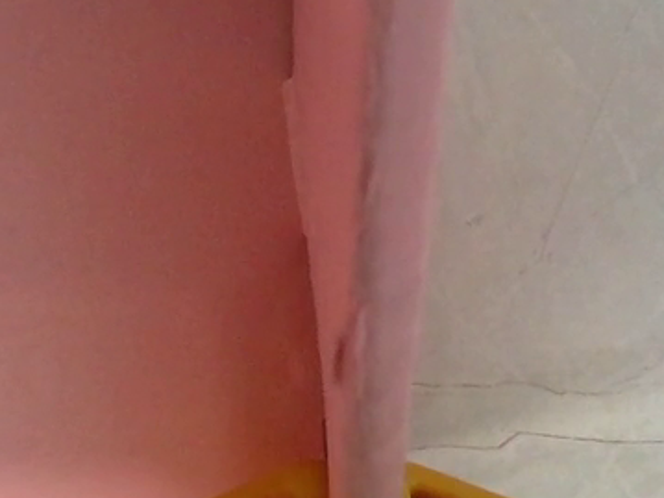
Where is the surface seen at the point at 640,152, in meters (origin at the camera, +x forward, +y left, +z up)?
(0.090, -0.039, 0.012)

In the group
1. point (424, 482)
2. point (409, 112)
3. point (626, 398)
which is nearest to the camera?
point (409, 112)

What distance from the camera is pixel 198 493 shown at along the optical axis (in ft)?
0.313

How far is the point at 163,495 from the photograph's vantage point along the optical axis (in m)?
0.095

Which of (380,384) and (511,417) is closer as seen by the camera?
(380,384)

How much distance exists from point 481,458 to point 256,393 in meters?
0.037

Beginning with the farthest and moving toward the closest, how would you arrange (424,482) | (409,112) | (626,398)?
(626,398) > (424,482) > (409,112)

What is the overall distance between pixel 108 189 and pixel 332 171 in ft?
0.083

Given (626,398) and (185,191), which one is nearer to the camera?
(185,191)

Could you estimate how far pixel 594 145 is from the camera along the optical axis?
88mm

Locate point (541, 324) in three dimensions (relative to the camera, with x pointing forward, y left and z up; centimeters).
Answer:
(9.8, -2.8, -1.0)

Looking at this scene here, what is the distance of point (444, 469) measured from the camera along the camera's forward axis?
105 mm

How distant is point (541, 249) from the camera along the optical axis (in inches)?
3.65

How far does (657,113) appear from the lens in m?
0.088

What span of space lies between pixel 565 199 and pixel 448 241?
0.016 m

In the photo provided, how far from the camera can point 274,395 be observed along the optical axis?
3.55 inches

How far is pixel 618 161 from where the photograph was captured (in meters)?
0.090

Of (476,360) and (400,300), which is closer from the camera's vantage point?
(400,300)

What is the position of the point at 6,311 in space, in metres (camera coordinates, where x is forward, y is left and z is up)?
(0.082, 0.036, -0.007)

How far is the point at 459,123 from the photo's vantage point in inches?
3.29

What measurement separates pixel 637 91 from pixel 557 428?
50mm

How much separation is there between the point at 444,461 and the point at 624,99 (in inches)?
2.18
